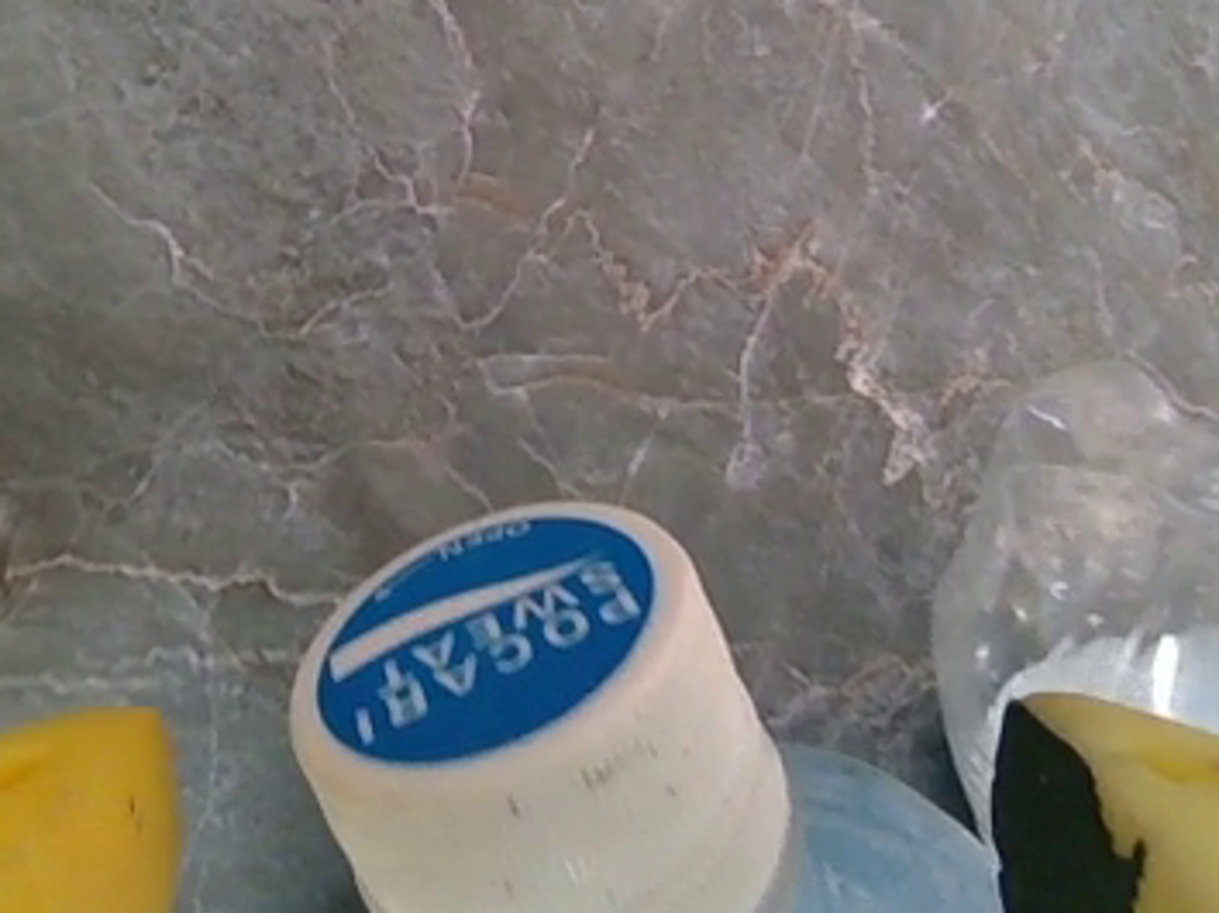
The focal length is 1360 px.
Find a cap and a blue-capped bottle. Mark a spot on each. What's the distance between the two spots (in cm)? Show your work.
Cap: pixel (542, 763), depth ~ 8.1 cm
Blue-capped bottle: pixel (624, 894), depth ~ 8.3 cm
Offset in the image plane ~ 1.0 cm
Depth offset = 8.3 - 8.1 = 0.2 cm
Straight-line distance = sqrt(offset in the image plane**2 + depth offset**2) = sqrt(1.0**2 + 0.2**2) = 1.0 cm
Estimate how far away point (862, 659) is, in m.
0.164
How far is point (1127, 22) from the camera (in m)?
0.175
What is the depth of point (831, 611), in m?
0.160
